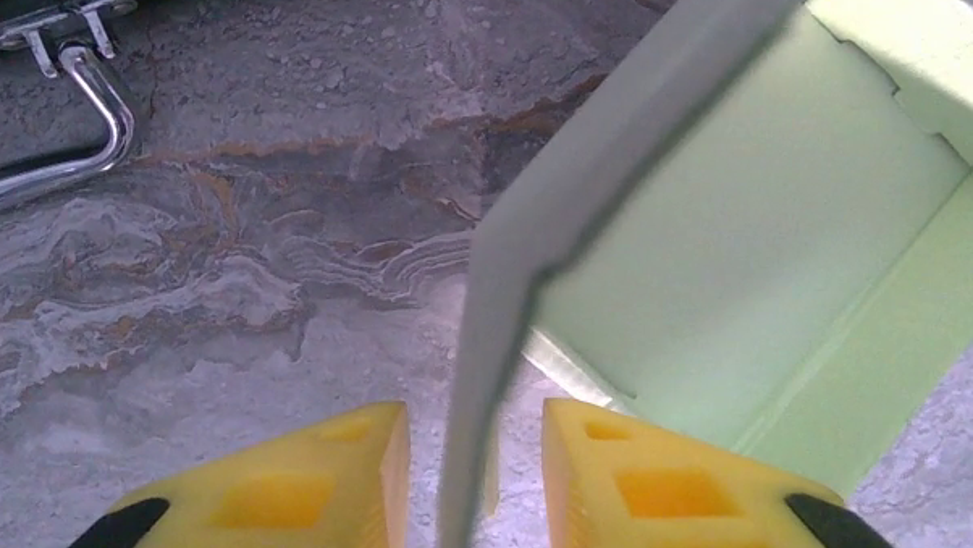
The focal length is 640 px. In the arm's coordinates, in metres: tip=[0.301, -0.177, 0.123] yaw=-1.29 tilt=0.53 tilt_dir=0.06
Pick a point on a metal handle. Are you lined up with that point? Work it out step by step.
Metal handle: at (5, 188)
Spot straight below the gripper: (428, 333)
Offset right in the picture ~ -0.120 m
Offset up in the picture ~ 0.044 m
Picture right, in the arm's axes = (cos(yaw), sin(yaw)) = (cos(-1.29), sin(-1.29)) = (0.277, -0.961)
Picture up, in the arm's axes = (-sin(yaw), cos(yaw)) = (0.961, 0.277)
Move = offset right * picture right + offset up * picture up = -0.120 * (0.277, -0.961) + 0.044 * (0.961, 0.277) = (0.009, 0.128) m
Goal = tip + move = (0.301, -0.177) + (0.009, 0.128) = (0.310, -0.049) m
Distance to move = sqrt(0.009**2 + 0.128**2) = 0.128 m
Lined up (within 0.02 m)? 0.128 >= 0.02, so no
